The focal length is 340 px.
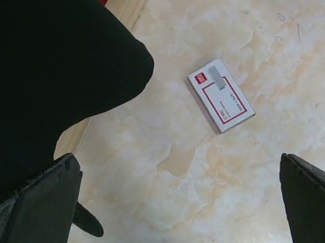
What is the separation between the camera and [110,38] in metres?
0.19

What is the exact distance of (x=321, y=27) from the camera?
1.142 ft

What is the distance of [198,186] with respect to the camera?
332 mm

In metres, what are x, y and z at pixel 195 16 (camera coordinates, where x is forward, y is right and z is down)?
(0.373, 0.037, -0.116)

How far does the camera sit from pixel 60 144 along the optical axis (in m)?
0.34

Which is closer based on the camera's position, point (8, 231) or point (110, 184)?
point (8, 231)

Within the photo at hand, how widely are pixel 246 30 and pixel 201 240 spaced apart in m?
0.22

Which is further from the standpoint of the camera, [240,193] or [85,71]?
[240,193]

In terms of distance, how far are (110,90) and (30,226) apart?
133mm

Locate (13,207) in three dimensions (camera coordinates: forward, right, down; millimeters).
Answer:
(94, -40, 23)

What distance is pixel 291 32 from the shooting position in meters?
0.35

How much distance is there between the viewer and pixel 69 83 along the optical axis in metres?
0.19

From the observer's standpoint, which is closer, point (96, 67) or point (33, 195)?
point (33, 195)

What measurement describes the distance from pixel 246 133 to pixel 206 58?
0.293 ft

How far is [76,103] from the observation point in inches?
8.34

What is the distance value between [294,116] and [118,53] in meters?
0.20

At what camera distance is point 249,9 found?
365mm
